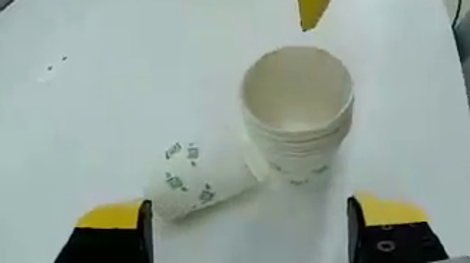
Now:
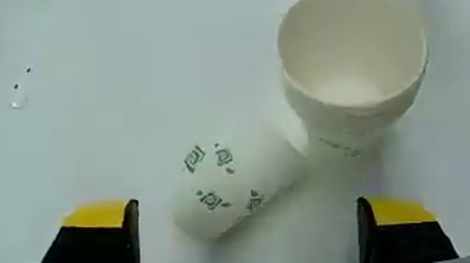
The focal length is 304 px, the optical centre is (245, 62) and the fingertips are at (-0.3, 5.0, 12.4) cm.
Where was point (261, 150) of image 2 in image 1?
[221, 156]
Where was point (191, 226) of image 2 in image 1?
[154, 200]
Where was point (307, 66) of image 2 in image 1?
[265, 106]
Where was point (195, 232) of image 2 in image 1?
[156, 206]
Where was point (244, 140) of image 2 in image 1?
[211, 144]
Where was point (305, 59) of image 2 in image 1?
[265, 101]
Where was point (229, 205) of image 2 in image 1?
[187, 190]
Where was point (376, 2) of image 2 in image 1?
[322, 64]
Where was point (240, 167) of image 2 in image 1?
[202, 163]
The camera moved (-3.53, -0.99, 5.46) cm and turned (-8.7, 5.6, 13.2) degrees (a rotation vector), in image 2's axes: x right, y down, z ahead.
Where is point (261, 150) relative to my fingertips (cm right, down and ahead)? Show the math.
Match in image 1: (221, 156)
Lens distortion: small
Without the rotation = (221, 156) rotated by (8.7, -5.6, -13.2) degrees = (209, 115)
Parallax in x = 209 - 261 = -52 px
Pixels from centre = 209 - 245 = -36 px
Depth = (focal length × move right - pixels from centre × move ahead) / parallax = (304 × (-3.53) - (-36) × 5.46) / (-52) = (-1073.12 - (-196.56)) / (-52) = -876.56 / (-52) = 16.9 cm
Right of the camera ≈ 0.9 cm
Down from the camera ≈ 5.1 cm
Offset = (right, down, depth) - fingertips = (0.9, 5.1, 16.9) - (-0.3, 5.0, 12.4) = (1.2, 0.1, 4.5) cm
Between the fingers? no
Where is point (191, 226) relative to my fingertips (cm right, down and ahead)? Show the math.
Match in image 1: (154, 200)
Lens distortion: significant, but it mostly cancels in the depth
Without the rotation = (154, 200) rotated by (8.7, -5.6, -13.2) degrees = (156, 170)
Parallax in y = 170 - 226 = -56 px
Pixels from centre = 170 - 62 = 108 px
Depth = (focal length × move down - pixels from centre × move ahead) / parallax = (304 × (-0.99) - 108 × 5.46) / (-56) = (-300.96 - 589.68) / (-56) = -890.64 / (-56) = 15.9 cm
Right of the camera ≈ -3.2 cm
Down from the camera ≈ 9.8 cm
Offset = (right, down, depth) - fingertips = (-3.2, 9.8, 15.9) - (-0.3, 5.0, 12.4) = (-2.9, 4.8, 3.5) cm
Between the fingers? no
